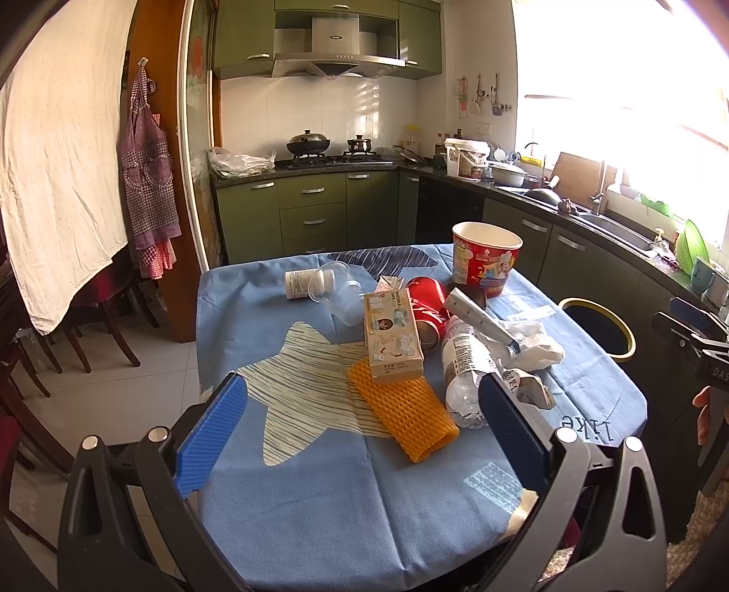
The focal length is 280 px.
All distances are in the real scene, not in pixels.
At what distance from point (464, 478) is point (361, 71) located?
2511mm

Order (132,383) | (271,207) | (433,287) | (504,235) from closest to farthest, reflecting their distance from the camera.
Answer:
(433,287) → (504,235) → (132,383) → (271,207)

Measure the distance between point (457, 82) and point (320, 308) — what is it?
2289mm

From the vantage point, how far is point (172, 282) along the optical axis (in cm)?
120.3

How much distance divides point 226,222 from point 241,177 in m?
0.320

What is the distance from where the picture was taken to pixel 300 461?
235mm

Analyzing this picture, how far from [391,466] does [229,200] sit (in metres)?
1.808

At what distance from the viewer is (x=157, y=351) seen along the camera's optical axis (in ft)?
4.330

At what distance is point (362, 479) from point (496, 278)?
0.392 m

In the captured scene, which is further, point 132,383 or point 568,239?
point 132,383

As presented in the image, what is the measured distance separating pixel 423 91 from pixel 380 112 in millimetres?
461

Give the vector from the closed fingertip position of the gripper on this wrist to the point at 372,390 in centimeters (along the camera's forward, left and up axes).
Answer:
(16.1, -1.3, -6.5)

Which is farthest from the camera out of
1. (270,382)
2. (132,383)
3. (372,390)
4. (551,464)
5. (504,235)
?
(132,383)

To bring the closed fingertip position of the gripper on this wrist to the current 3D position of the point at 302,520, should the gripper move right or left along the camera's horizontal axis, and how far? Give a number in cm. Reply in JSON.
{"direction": "left", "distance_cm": 5.0}

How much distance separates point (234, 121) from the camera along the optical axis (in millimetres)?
1739

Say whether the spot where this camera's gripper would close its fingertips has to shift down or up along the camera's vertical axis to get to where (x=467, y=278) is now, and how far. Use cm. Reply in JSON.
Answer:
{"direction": "up", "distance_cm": 7.1}

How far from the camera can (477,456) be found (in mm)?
233

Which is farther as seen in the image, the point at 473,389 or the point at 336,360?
the point at 336,360

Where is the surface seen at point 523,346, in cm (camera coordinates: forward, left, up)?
(31.5, -21.0, -6.3)

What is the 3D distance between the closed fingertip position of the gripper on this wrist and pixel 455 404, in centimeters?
16.0

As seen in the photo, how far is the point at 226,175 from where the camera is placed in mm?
1521

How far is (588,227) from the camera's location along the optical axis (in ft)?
2.343

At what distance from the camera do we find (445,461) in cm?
23.1

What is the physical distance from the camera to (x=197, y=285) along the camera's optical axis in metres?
1.243

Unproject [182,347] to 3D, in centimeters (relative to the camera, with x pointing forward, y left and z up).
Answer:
(137.2, 103.8, -28.5)

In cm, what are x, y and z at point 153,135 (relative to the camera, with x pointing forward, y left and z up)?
(79.4, 88.6, 69.6)

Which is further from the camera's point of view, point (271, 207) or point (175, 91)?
point (271, 207)
